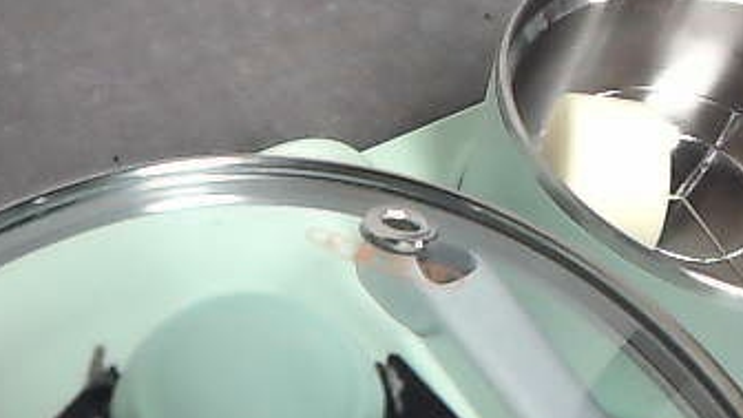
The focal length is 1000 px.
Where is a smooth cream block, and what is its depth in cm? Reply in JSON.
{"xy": [604, 144], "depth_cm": 34.6}
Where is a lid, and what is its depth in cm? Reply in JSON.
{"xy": [423, 275], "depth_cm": 19.0}
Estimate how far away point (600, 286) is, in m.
0.181
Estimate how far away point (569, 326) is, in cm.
18.7
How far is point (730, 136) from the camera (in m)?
0.397
